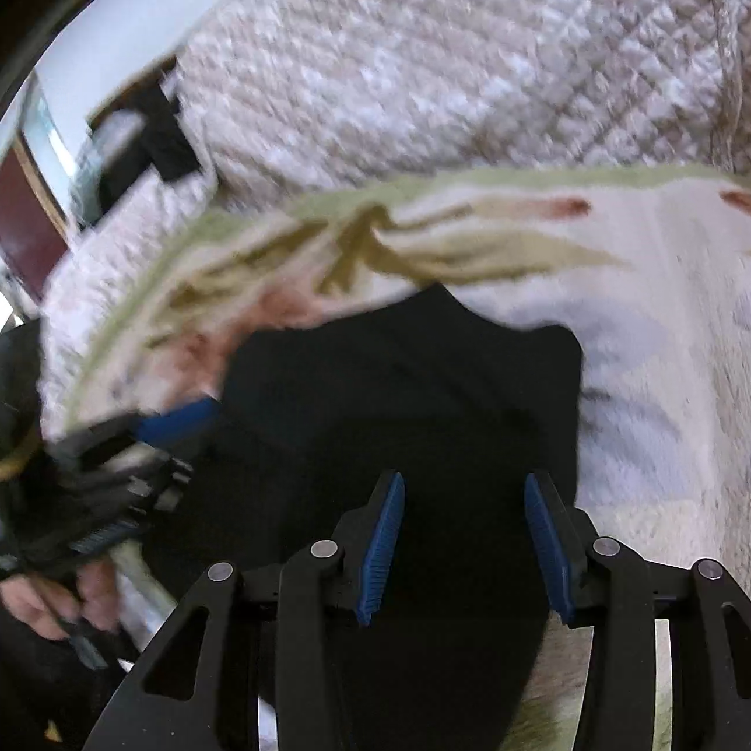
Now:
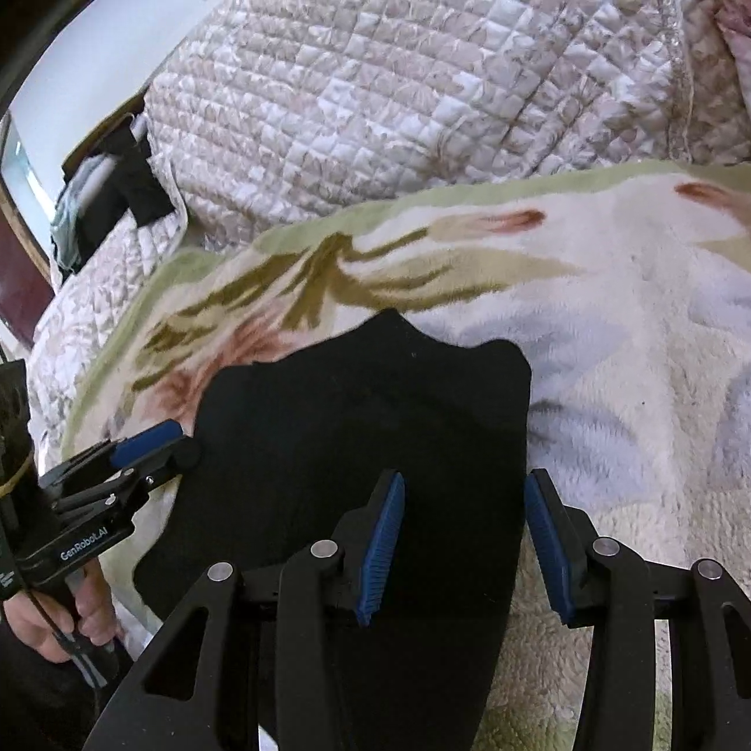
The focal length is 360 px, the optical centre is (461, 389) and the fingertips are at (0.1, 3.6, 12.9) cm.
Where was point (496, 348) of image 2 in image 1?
[547, 332]
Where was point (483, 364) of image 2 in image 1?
[531, 347]
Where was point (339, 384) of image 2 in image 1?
[375, 358]
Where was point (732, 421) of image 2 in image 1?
out of view
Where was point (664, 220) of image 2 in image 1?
[710, 225]
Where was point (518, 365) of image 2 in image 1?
[569, 350]
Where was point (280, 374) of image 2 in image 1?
[312, 344]
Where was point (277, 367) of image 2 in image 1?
[310, 335]
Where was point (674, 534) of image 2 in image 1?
[712, 532]
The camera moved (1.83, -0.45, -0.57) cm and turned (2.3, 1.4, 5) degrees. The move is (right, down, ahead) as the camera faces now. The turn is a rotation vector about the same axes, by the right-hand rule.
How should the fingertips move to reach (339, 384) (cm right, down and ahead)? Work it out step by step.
Same point in image 1: (375, 358)
Lens distortion: too large to triangulate
Depth by eye ≈ 18.2 cm
Right of the camera ≈ -6.5 cm
Down from the camera ≈ -0.3 cm
Offset = (right, down, depth) - fingertips = (-6.5, -0.3, 18.2) - (0.1, 3.6, 12.9) = (-6.6, -3.9, 5.3) cm
Would closing now pinch that exact spot? no
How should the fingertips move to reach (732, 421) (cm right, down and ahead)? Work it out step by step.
Same point in image 1: out of view, so can't triangulate
Depth by eye ≈ 12.1 cm
Right of the camera ≈ 11.6 cm
Down from the camera ≈ 1.3 cm
Offset = (right, down, depth) - fingertips = (11.6, 1.3, 12.1) - (0.1, 3.6, 12.9) = (11.5, -2.3, -0.8) cm
Would closing now pinch that exact spot? no
